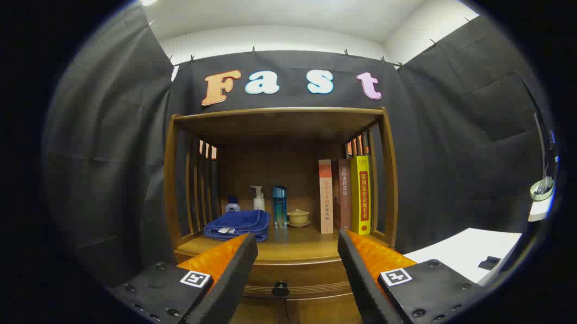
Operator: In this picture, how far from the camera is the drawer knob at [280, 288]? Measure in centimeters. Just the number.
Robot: 30.8
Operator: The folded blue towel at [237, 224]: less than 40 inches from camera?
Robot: yep
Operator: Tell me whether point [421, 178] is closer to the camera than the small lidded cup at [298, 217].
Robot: nope
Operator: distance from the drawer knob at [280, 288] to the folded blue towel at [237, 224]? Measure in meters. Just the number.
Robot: 0.257
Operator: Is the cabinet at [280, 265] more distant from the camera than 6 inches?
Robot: yep
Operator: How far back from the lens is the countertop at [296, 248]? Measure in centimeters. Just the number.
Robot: 42.0
